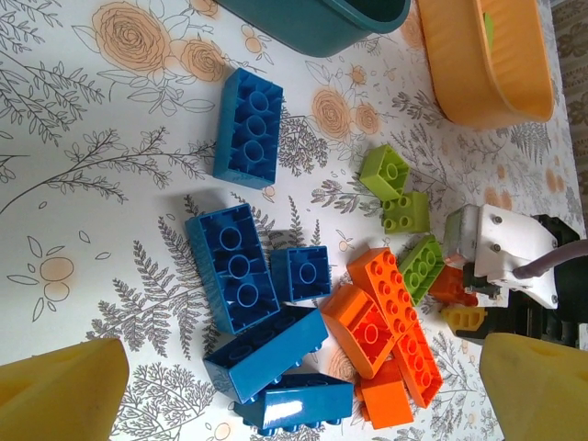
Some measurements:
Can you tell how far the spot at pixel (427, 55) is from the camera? 383 millimeters
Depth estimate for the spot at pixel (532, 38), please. 428 millimeters
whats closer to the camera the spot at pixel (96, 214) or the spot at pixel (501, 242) the spot at pixel (96, 214)
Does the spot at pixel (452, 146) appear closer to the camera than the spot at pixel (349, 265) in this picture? no
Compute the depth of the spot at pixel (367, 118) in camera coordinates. 309 millimeters
